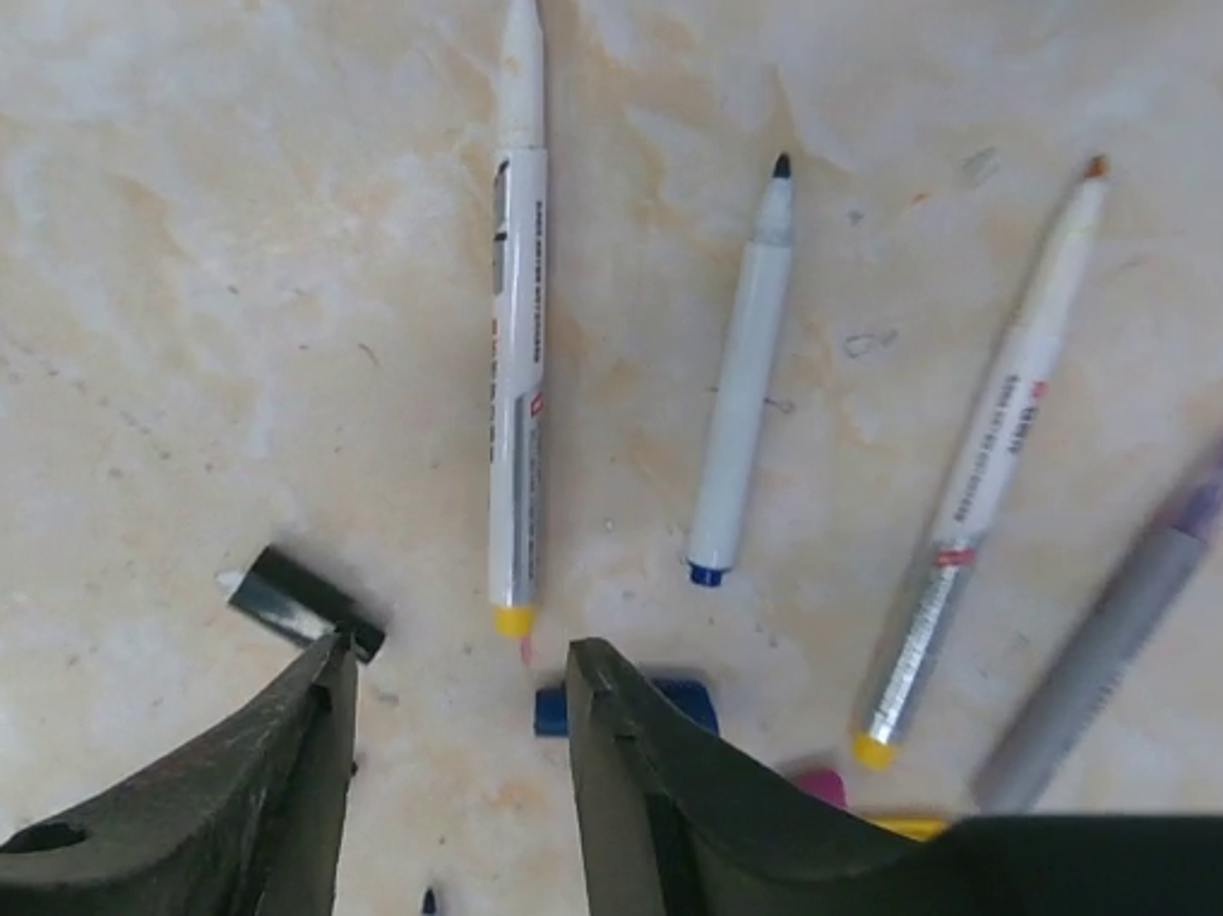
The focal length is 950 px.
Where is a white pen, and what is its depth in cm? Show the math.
Pixel: (765, 260)
Edges: (705, 586), (786, 154)
Apparent size = sqrt((786 - 705)^2 + (586 - 154)^2) = 440 px
Real size ≈ 8.7 cm
Distance = focal length * real size / apparent size = 950 * 8.7 / 440 = 18.8 cm
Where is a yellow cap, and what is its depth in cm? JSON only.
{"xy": [870, 753], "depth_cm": 21.2}
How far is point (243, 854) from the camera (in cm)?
7.6
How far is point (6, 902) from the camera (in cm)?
4.3
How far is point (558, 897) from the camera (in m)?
0.238
